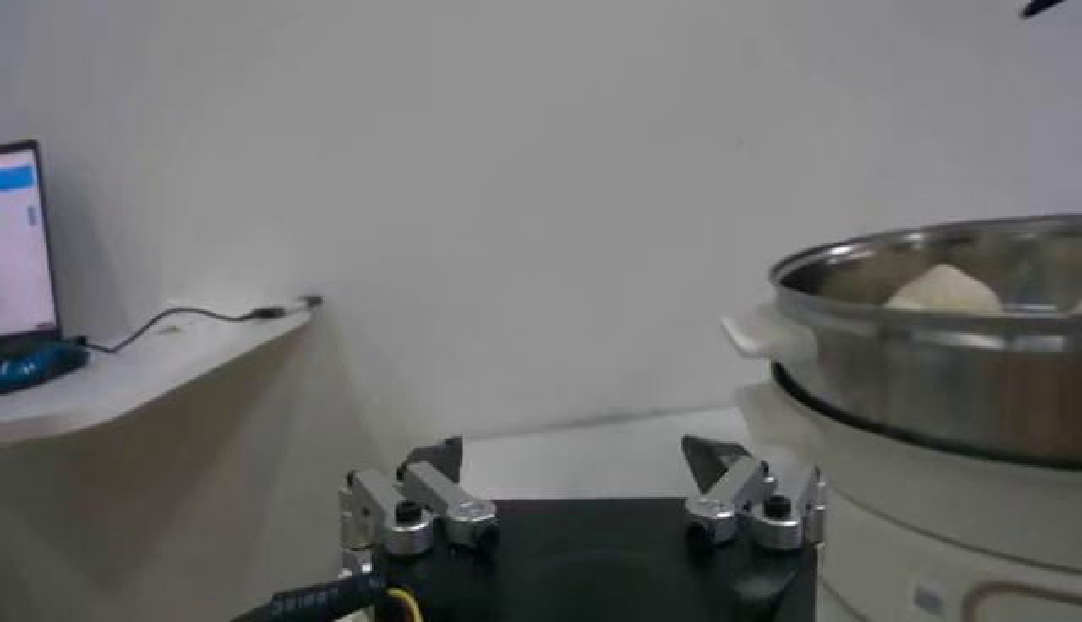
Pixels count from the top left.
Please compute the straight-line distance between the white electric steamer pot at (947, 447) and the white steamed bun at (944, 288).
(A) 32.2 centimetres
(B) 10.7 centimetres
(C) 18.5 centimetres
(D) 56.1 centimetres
C
